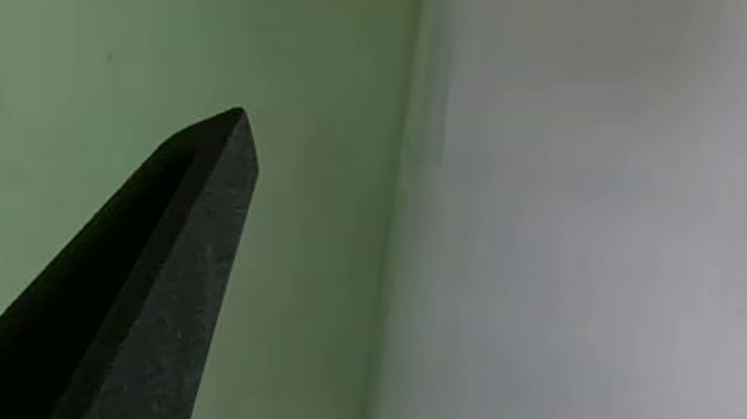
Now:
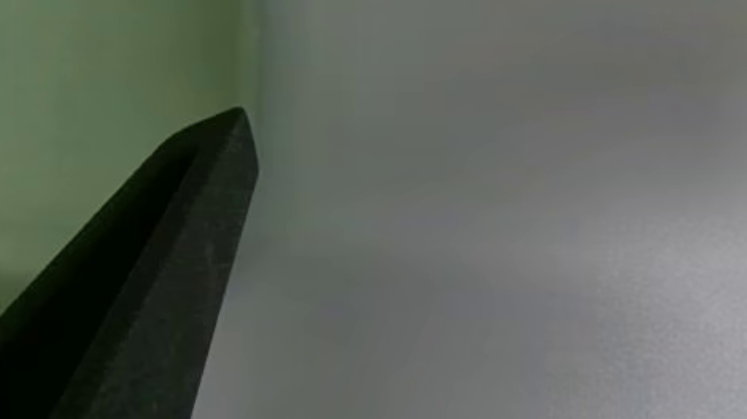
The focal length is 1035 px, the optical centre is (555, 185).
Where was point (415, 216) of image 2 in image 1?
out of view
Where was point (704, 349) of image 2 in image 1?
out of view
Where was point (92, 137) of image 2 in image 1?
out of view
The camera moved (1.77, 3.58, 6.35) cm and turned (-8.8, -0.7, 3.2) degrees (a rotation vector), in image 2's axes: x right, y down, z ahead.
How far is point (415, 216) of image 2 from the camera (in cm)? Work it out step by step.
In image 1: out of view, so can't triangulate
Depth by eye: about 20.2 cm
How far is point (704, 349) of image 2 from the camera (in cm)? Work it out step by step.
In image 1: out of view, so can't triangulate
Depth by eye: about 20.5 cm
